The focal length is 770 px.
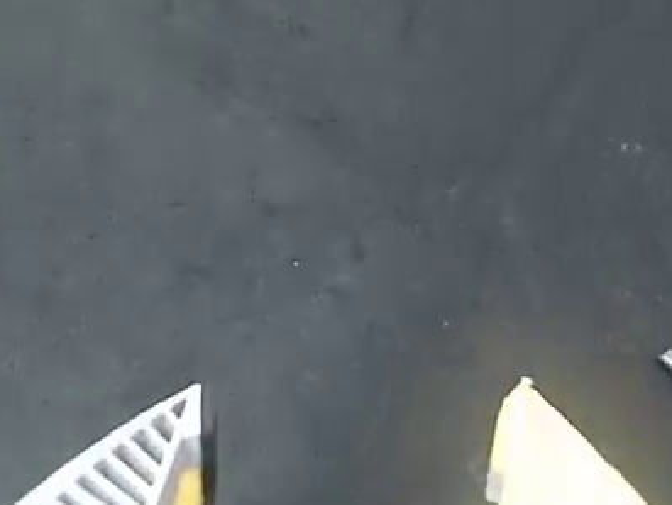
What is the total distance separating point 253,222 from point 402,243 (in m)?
0.044

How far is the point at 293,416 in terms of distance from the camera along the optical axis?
0.197 metres

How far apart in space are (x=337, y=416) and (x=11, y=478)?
8.2cm

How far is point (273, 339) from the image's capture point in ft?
0.678

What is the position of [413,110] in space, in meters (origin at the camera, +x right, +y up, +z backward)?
(0.025, 0.045, -0.255)

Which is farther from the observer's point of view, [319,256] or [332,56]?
[332,56]

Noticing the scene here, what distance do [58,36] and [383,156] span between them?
0.359 ft

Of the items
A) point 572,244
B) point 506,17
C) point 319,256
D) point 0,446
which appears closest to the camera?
point 0,446

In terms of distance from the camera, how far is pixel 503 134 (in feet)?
0.846

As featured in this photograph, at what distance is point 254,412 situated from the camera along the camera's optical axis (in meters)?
0.196

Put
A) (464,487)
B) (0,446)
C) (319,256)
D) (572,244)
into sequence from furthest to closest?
(572,244), (319,256), (464,487), (0,446)

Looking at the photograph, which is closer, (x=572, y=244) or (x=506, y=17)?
(x=572, y=244)

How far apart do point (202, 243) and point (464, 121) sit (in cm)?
9.7

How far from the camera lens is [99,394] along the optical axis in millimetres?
189

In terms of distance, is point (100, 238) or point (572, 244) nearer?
point (100, 238)

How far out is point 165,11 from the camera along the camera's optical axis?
25.3cm

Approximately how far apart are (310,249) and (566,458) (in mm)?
125

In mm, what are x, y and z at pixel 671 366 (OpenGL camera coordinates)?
(93, -32, -228)

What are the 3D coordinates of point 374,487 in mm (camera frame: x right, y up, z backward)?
(10, -59, -193)

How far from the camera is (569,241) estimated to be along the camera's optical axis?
9.56 inches

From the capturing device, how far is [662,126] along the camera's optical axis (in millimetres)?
274

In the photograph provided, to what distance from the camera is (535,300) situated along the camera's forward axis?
0.230 meters

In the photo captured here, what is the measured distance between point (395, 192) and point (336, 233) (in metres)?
0.024
